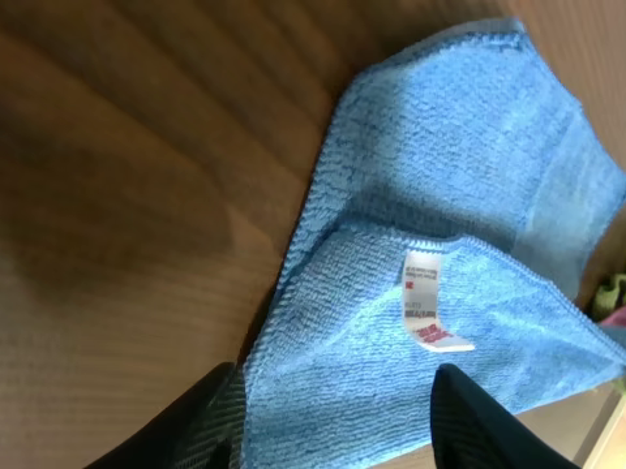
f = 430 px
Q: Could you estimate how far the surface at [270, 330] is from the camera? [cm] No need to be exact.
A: 13cm
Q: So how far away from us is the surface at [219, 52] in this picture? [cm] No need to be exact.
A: 10cm
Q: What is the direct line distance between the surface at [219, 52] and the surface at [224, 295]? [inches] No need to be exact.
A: 3in
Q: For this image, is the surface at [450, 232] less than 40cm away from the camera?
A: yes
